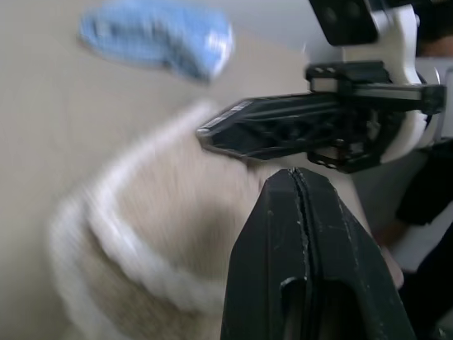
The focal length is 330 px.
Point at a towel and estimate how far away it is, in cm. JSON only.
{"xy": [143, 28], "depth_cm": 33.3}
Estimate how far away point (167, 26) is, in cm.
33.2
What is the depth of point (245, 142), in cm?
14.8
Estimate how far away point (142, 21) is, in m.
0.330
